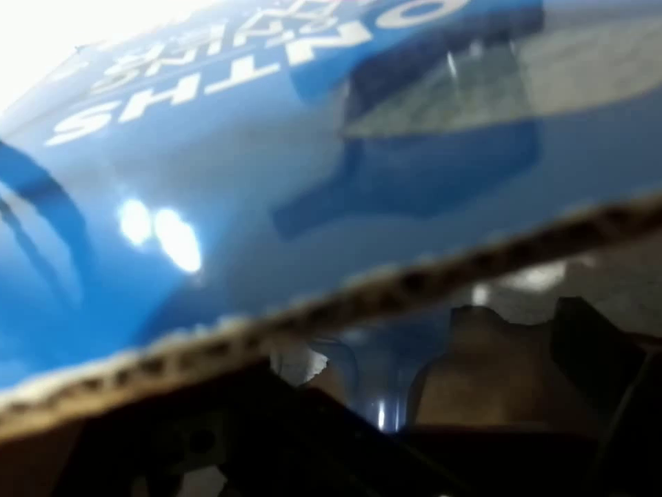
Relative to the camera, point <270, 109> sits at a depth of 8.6 cm.
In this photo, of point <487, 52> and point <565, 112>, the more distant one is point <487, 52>.
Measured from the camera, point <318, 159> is 6.5 cm away.
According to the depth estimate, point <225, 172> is 7.0 cm from the camera.
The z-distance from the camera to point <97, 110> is 12.1 cm.
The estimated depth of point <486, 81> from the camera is 7.0 cm.
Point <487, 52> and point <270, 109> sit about 3.6 cm from each other.
